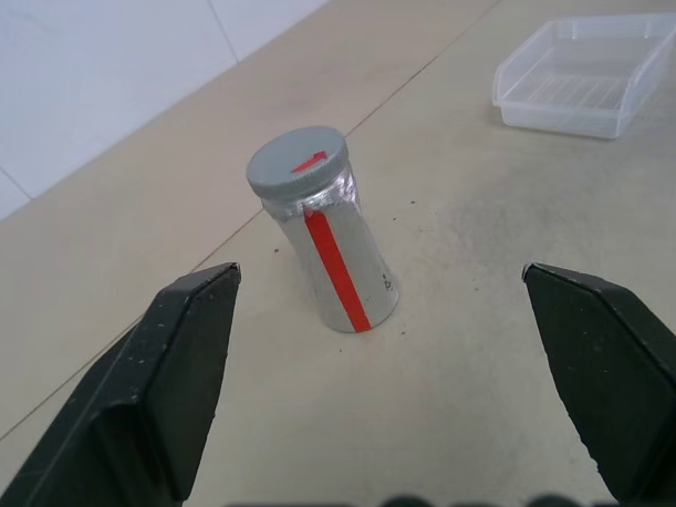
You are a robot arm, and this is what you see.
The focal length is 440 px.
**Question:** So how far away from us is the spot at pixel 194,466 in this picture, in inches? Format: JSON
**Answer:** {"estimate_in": 2.9}

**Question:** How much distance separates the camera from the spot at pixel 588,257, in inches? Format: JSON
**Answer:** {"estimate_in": 9.6}

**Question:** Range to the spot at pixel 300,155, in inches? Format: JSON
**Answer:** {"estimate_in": 8.1}

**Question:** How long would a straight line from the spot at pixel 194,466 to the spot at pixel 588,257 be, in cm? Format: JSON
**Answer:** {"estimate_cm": 24.1}

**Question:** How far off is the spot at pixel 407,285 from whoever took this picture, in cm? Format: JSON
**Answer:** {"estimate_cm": 27.5}

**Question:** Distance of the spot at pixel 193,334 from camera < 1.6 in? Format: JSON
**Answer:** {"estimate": false}

